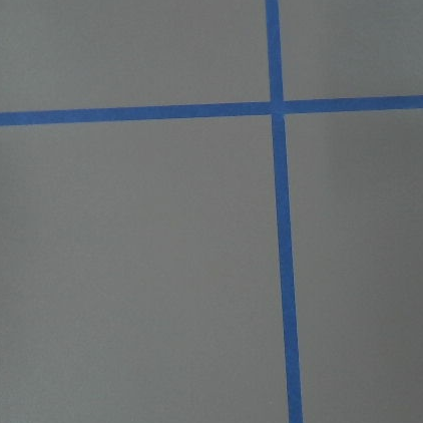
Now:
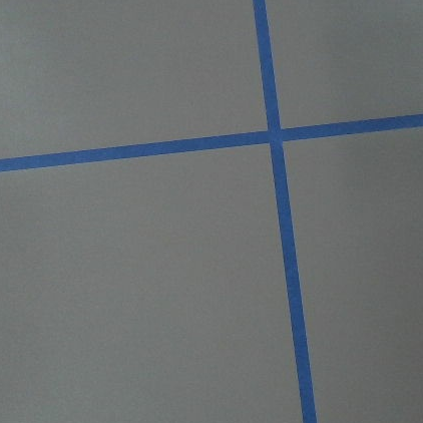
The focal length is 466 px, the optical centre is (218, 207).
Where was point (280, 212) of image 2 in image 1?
[277, 187]
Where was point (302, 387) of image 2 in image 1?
[288, 366]
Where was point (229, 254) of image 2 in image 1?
[222, 227]
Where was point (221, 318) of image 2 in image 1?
[209, 292]
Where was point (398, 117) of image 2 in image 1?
[404, 97]
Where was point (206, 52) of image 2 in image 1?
[211, 14]
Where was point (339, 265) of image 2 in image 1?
[334, 244]
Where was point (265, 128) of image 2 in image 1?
[267, 99]
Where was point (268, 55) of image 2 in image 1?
[274, 22]
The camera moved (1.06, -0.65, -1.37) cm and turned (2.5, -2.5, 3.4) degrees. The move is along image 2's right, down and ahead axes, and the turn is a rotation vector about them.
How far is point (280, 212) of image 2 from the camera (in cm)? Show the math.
Same point in image 1: (277, 187)
Lens distortion: small
With the camera's turn undone = (277, 187) rotated by (-2.5, 2.5, -3.4) degrees = (297, 203)
Shift in x = 297 - 280 = 17 px
Pixels from centre = 297 - 218 = 79 px
Depth = (focal length * move right - pixels from centre * move ahead) / shift = (466 * 1.06 - 79 * (-1.37)) / 17 = (493.96 - (-108.23)) / 17 = 602.19 / 17 = 35.4 cm
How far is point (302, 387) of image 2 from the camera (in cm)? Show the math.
Same point in image 1: (288, 366)
Lens distortion: small
With the camera's turn undone = (288, 366) rotated by (-2.5, 2.5, -3.4) degrees = (320, 385)
Shift in x = 320 - 302 = 18 px
Pixels from centre = 320 - 218 = 102 px
Depth = (focal length * move right - pixels from centre * move ahead) / shift = (466 * 1.06 - 102 * (-1.37)) / 18 = (493.96 - (-139.74)) / 18 = 633.7 / 18 = 35.2 cm
